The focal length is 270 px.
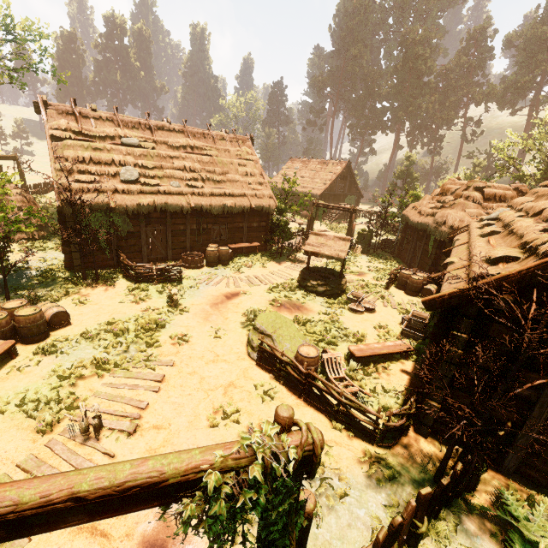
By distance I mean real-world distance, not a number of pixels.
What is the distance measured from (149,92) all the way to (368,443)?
100 meters

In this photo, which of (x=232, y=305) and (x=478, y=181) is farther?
(x=478, y=181)

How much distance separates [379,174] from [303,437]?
75.3 meters

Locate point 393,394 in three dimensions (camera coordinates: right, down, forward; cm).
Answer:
(344, 347, 789)

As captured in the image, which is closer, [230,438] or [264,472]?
[264,472]

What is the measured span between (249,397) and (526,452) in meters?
6.26

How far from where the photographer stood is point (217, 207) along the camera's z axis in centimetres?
1686

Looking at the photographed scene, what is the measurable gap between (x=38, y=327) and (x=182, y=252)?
9.10 metres

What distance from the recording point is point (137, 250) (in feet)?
50.6

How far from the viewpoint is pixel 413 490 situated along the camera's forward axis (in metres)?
5.45

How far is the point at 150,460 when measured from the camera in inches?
83.3

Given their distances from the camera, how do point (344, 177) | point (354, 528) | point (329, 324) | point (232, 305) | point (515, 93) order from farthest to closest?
point (515, 93)
point (344, 177)
point (232, 305)
point (329, 324)
point (354, 528)

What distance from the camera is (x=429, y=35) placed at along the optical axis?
49.9 metres

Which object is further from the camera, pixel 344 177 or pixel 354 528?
pixel 344 177

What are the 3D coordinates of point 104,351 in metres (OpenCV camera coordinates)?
(-5.22, 2.39, 8.46)

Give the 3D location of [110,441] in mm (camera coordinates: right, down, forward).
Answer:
(-3602, 3678, 6020)

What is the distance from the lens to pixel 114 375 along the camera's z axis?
7727mm

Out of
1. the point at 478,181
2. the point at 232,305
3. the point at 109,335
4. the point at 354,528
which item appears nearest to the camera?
the point at 354,528

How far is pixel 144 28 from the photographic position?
7375 cm

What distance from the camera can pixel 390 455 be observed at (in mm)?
6168

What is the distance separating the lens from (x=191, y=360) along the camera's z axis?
28.7 feet

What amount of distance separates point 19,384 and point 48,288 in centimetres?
667

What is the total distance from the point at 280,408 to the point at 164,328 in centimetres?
876
